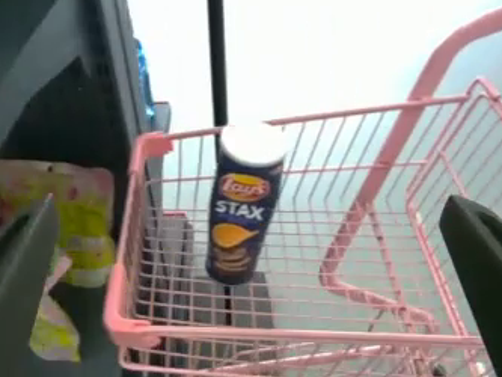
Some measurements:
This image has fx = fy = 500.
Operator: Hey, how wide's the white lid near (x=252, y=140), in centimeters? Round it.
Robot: 7 centimeters
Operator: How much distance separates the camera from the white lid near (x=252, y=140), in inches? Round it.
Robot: 20 inches
